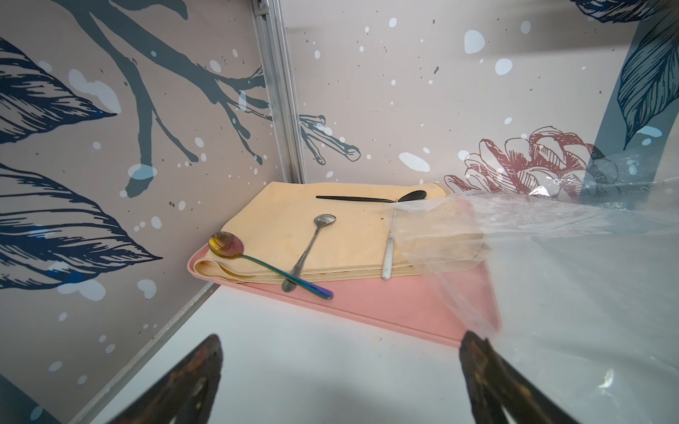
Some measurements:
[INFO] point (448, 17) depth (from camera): 14.5 inches
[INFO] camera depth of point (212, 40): 14.2 inches
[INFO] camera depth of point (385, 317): 9.5 inches
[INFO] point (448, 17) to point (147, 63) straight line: 16.7 inches
